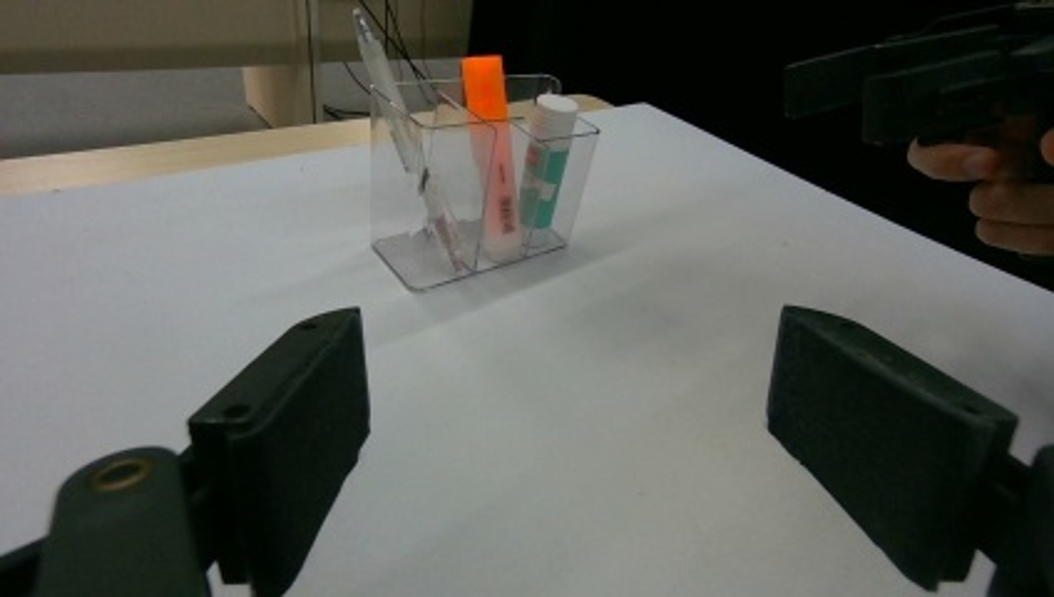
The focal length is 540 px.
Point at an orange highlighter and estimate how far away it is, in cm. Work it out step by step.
Pixel: (481, 68)
Edges: (481, 55), (503, 260)
Size in pixels = sqrt((503 - 481)^2 + (260 - 55)^2) = 206 px
Real size ≈ 12.1 cm
Distance = focal length * real size / size in pixels = 540 * 12.1 / 206 = 31.7 cm
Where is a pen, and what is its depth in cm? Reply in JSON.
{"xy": [441, 217], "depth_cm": 29.1}
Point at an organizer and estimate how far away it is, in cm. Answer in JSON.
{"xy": [451, 160], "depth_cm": 27.0}
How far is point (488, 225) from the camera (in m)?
0.317
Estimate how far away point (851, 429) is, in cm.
7.7
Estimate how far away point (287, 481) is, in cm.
7.0
